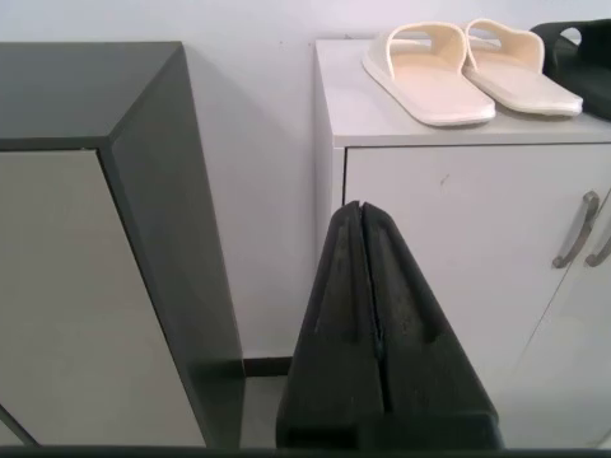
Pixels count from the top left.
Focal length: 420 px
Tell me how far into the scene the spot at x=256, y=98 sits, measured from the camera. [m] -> The camera is 0.637 metres from the spot at x=256, y=98.
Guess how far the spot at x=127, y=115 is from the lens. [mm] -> That's 397 millimetres.
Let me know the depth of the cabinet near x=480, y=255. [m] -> Somewhere near 0.463 metres.
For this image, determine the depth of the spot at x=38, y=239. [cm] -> The camera is 40.5 centimetres from the spot at x=38, y=239.
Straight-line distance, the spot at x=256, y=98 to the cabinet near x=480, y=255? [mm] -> 397 millimetres
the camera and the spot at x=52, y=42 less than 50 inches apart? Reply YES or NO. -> YES
